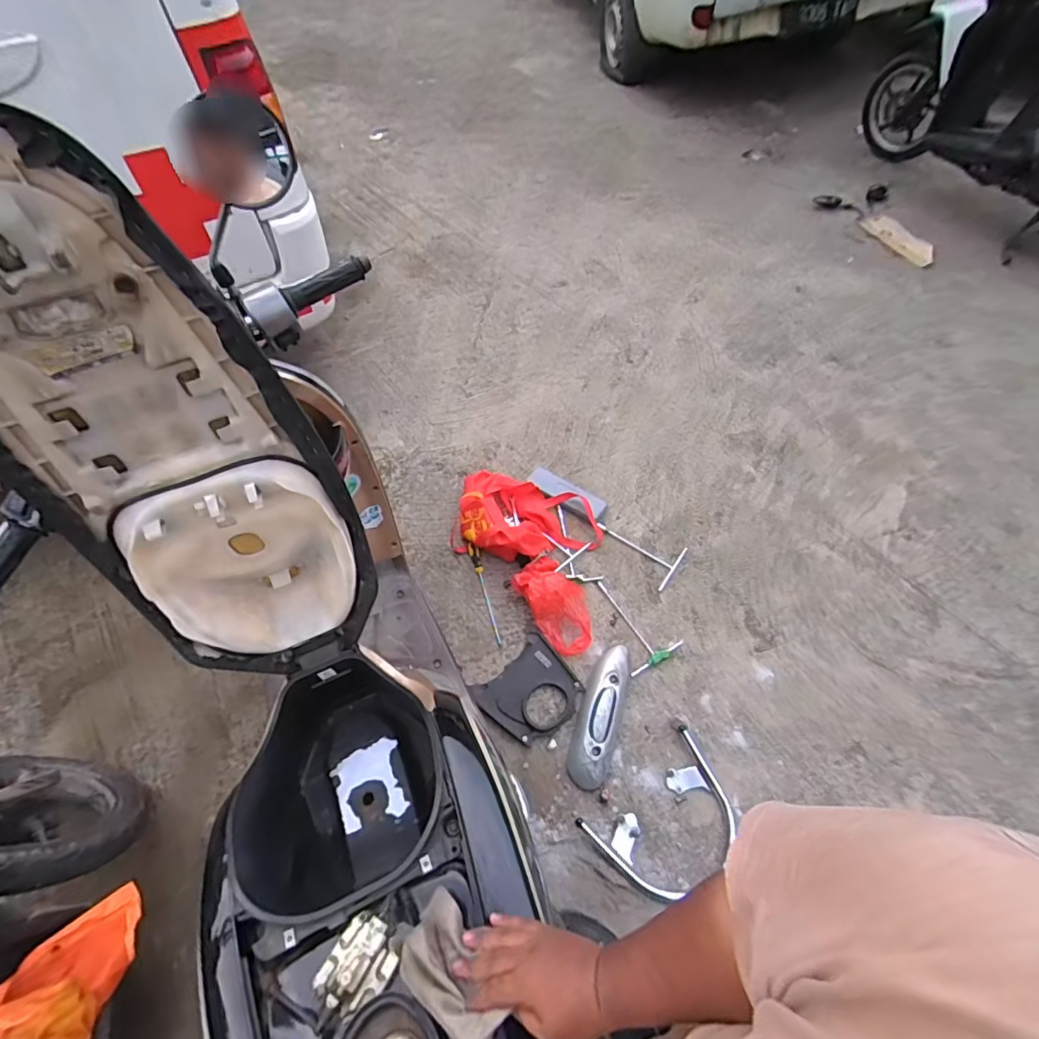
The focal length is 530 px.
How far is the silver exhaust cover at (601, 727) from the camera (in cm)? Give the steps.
Opposite edges: (614, 645), (582, 791)
Physical span parallel to the image plane ≈ 38.6 cm
Span in pixels = √((614 − 582)² + (791 − 645)²) = 149 px
Distance = focal length × physical span ÷ span in pixels = 530 × 38.6 ÷ 149 = 137.3 cm
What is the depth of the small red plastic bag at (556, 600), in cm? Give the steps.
Opposite edges: (530, 562), (586, 652)
Physical span parallel to the image plane ≈ 30.1 cm
Span in pixels = √((586 − 530)² + (652 − 562)²) = 106 px
Distance = focal length × physical span ÷ span in pixels = 530 × 30.1 ÷ 106 = 150.5 cm
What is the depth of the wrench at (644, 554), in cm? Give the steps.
Opposite edges: (598, 525), (688, 551)
Physical span parallel to the image plane ≈ 29.1 cm
Span in pixels = √((688 − 598)² + (551 − 525)²) = 94 px
Distance = focal length × physical span ÷ span in pixels = 530 × 29.1 ÷ 94 = 164.1 cm
